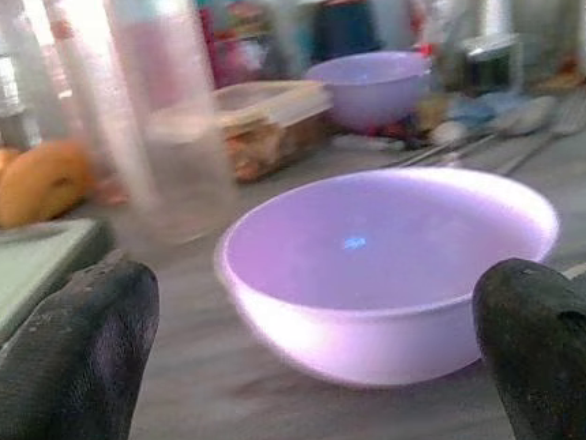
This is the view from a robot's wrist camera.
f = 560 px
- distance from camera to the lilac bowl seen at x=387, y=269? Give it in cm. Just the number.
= 28.6
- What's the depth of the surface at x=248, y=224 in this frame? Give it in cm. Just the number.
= 27.1
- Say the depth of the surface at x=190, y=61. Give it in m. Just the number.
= 0.394
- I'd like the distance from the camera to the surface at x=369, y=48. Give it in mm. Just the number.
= 698
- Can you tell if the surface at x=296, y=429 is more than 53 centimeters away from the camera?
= nope
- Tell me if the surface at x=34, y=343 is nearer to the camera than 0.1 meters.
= yep
